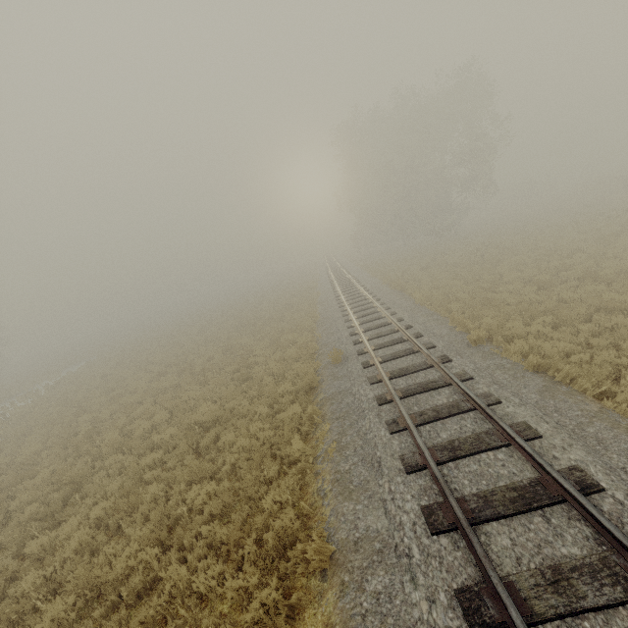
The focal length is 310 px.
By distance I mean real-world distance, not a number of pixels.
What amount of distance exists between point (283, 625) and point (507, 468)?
418 centimetres

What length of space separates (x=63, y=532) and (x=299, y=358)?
9.59 metres

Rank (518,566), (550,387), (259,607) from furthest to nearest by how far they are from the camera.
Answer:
1. (550,387)
2. (259,607)
3. (518,566)

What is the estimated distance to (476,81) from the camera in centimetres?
3134

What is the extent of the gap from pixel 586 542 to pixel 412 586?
2.22 meters

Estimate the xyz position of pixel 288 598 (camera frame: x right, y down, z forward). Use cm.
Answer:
(-40, 449, 496)

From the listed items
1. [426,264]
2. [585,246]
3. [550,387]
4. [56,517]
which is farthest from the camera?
[426,264]

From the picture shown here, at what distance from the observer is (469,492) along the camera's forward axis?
5.03m

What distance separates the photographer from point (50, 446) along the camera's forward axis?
558 inches

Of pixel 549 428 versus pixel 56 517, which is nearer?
pixel 549 428

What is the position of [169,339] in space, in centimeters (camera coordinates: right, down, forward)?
(-1412, 244, 3064)

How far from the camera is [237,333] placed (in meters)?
23.7

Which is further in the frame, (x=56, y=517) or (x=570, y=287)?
(x=570, y=287)

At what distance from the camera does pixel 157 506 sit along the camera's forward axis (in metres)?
7.39

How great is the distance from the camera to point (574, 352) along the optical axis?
865 centimetres

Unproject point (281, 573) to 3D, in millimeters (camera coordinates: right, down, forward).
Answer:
(-556, 4391, 5312)

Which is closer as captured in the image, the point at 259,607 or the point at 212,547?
the point at 259,607

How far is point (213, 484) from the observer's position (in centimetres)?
734

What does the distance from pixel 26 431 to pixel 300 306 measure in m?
18.0

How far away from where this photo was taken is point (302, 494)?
6.84m
